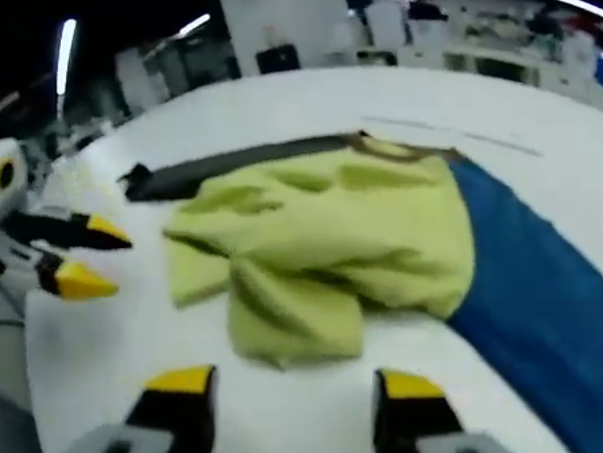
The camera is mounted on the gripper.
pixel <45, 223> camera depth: 181 mm
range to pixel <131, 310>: 197 mm
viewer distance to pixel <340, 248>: 152 mm
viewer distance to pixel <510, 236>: 175 mm
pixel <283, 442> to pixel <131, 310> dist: 164 mm
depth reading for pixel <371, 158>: 304 mm
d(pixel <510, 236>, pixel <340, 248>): 143 mm
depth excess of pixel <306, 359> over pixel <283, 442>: 37 mm
